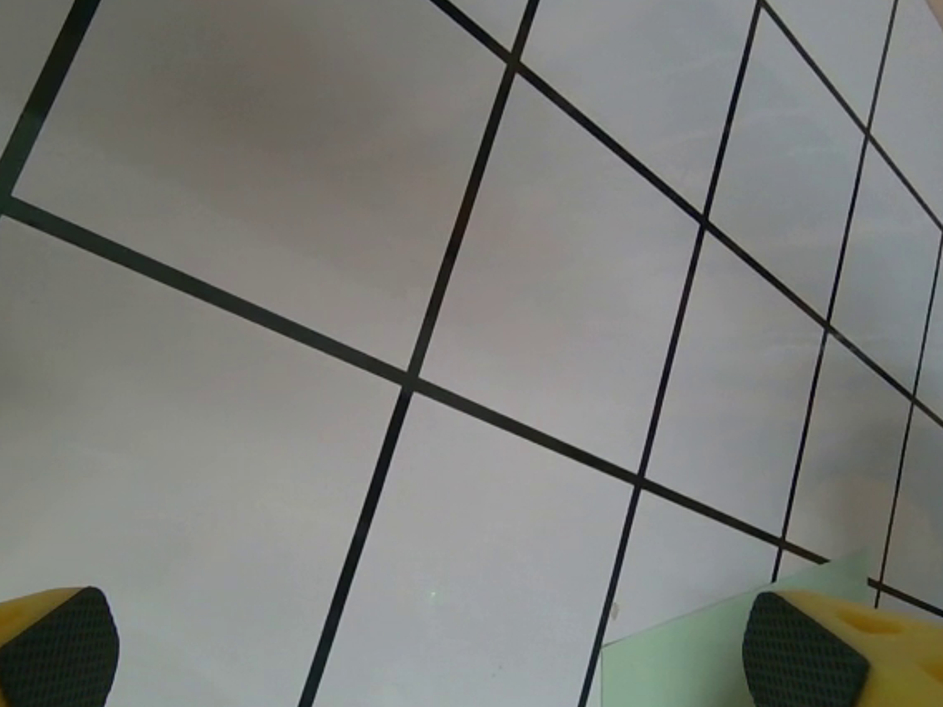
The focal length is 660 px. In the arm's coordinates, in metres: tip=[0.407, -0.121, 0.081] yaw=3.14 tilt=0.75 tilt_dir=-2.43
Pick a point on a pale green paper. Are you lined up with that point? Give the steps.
Pale green paper: at (676, 701)
Spot straight below the gripper: (253, 529)
Error right in the image ≈ 0.160 m
Error up in the image ≈ -0.084 m
Image right, in the arm's axes = (cos(yaw), sin(yaw)) = (cos(3.14), sin(3.14)) = (-1.000, 0.002)
Image up, in the arm's axes = (-sin(yaw), cos(yaw)) = (-0.002, -1.000)
Move = error right × image right + error up × image up = 0.160 × (-1.000, 0.002) + (-0.084) × (-0.002, -1.000) = (-0.160, 0.084) m
New position = tip + move = (0.407, -0.121) + (-0.160, 0.084) = (0.247, -0.037) m
Length of the move = √((-0.160)² + 0.084²) = 0.181 m
Lined up (within 0.02 m)? 0.181 ≥ 0.02, so no
